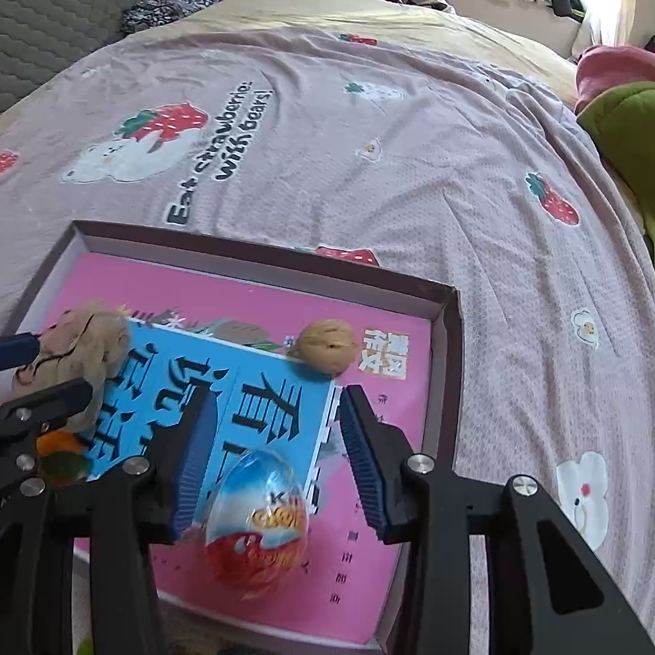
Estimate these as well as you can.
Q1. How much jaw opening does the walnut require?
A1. My estimate is 3.5 cm.

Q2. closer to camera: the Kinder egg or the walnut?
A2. Going with the Kinder egg.

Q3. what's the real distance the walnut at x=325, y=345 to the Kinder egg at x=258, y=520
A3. My estimate is 10.1 cm.

